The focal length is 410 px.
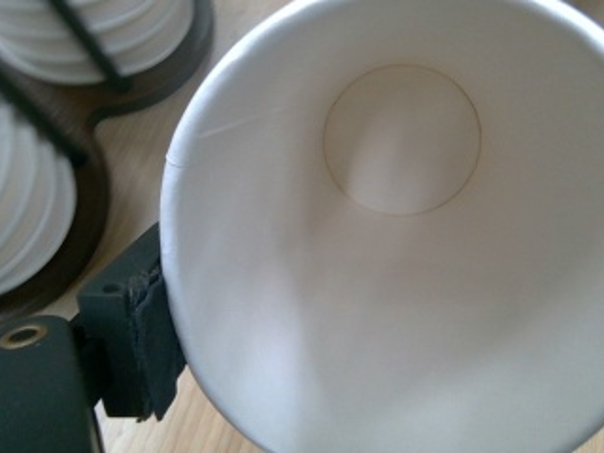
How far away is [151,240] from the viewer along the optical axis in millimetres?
83

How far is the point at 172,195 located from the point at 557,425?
0.082 metres

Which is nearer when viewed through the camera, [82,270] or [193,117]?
[193,117]

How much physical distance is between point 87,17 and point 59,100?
49 millimetres

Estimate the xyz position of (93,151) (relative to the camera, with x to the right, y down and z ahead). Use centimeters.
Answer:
(-8.8, -3.2, 18.1)

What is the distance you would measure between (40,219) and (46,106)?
6.1 centimetres

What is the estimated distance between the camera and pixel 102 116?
18.9 cm

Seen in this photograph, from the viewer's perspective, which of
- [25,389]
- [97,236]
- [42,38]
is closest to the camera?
[25,389]

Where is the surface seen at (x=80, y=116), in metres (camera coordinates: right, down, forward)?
(-0.094, -0.047, 0.183)

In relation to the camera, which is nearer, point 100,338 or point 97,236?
point 100,338

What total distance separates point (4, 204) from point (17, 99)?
33mm

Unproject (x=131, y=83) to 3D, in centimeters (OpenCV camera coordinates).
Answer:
(-7.4, -6.3, 18.6)

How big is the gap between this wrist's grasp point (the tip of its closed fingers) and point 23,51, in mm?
154

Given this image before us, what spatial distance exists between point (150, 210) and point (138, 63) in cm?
6.3

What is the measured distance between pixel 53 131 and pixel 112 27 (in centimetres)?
4.4

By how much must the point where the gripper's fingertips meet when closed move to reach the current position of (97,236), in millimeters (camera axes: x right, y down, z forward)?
(-104, 2, 67)

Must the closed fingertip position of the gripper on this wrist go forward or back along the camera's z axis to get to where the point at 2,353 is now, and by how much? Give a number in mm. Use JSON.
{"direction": "back", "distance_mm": 48}

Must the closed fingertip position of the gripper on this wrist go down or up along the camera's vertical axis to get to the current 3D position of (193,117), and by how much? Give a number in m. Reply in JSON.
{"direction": "up", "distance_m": 0.020}

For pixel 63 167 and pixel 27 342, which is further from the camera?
pixel 63 167

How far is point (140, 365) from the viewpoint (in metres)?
0.071

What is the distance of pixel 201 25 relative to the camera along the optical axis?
0.199 metres

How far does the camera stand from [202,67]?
20.3 centimetres

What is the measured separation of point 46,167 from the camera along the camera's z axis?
6.00 inches

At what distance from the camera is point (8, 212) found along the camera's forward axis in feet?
0.446

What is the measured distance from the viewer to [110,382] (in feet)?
0.233

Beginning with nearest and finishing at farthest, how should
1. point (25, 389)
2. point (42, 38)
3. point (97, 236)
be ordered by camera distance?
1. point (25, 389)
2. point (42, 38)
3. point (97, 236)

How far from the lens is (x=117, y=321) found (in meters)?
0.068
